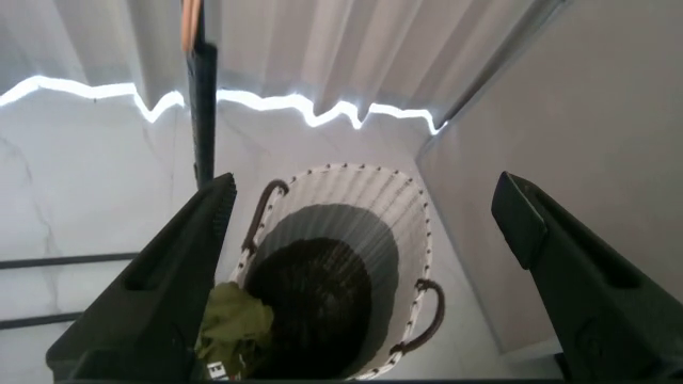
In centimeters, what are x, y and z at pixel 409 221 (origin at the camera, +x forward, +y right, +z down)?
(78.0, 15.7, 6.5)

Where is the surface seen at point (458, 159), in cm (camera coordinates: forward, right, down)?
(127.3, 43.7, -12.1)

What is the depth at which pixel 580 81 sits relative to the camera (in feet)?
2.94

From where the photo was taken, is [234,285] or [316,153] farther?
[316,153]

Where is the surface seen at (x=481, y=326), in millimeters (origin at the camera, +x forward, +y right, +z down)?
(1121, 463, 438)

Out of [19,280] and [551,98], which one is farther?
[551,98]

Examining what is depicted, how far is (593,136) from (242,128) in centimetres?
105.9

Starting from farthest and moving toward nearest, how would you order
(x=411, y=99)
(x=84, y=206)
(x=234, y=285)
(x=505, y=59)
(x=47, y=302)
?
(x=411, y=99) → (x=505, y=59) → (x=84, y=206) → (x=47, y=302) → (x=234, y=285)

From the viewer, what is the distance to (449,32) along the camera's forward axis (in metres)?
1.23

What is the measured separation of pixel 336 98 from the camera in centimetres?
135.6

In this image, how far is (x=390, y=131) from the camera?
1455 millimetres

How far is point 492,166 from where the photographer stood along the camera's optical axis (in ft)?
3.73

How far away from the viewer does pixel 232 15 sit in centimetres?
100.7

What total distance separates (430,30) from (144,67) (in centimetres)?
93.9

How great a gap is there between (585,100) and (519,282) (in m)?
0.54

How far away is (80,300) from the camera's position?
834 mm

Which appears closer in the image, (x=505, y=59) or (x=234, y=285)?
(x=234, y=285)

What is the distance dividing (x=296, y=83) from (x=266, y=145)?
26.1cm

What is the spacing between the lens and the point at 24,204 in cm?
90.6

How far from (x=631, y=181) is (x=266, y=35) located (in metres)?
1.06

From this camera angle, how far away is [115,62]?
3.546ft

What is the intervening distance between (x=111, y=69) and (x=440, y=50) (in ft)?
3.70

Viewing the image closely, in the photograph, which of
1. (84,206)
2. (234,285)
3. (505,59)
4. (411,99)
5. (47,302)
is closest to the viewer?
(234,285)
